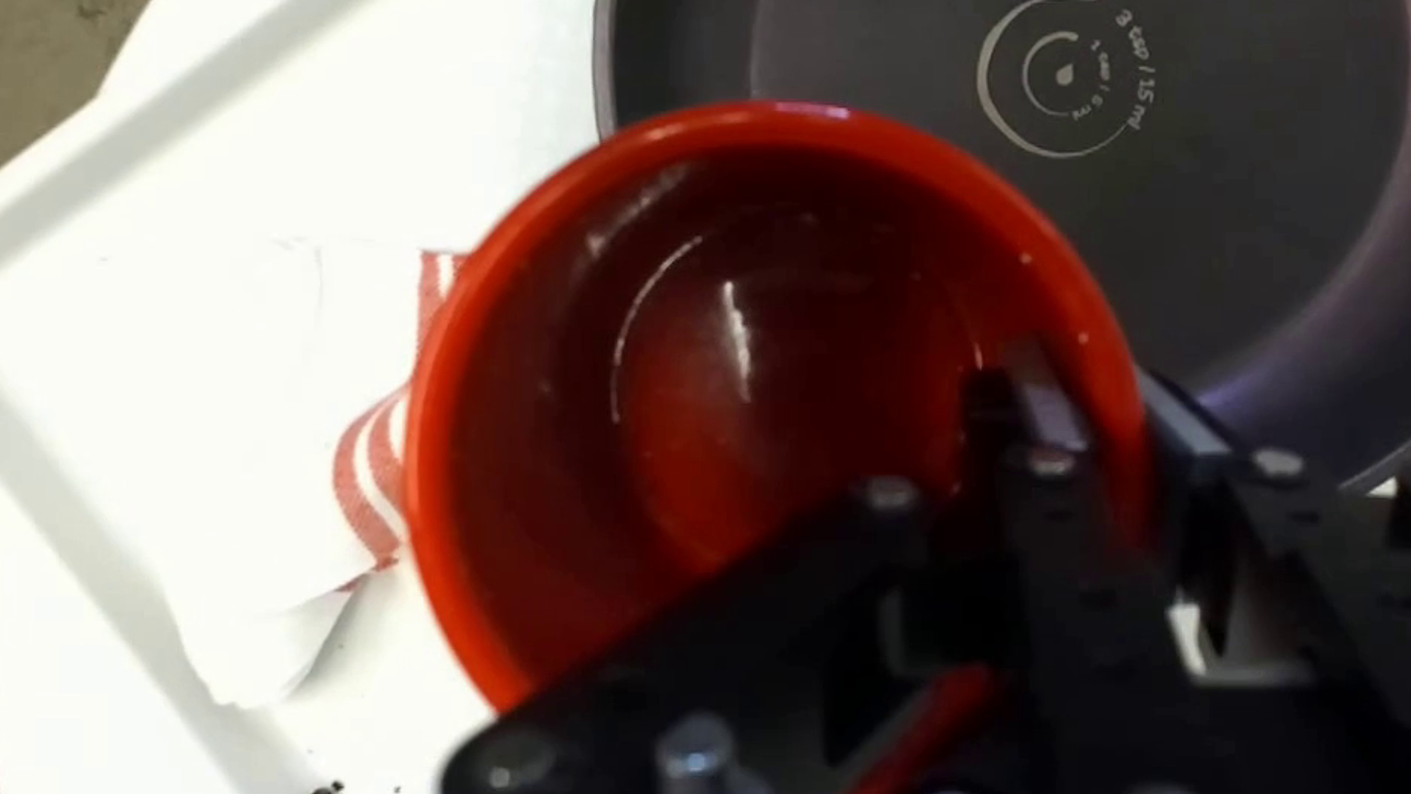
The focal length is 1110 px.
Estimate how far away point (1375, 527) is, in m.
0.121
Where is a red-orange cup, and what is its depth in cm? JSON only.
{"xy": [729, 310], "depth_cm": 19.8}
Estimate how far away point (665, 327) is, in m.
0.197
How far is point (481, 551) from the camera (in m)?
0.152
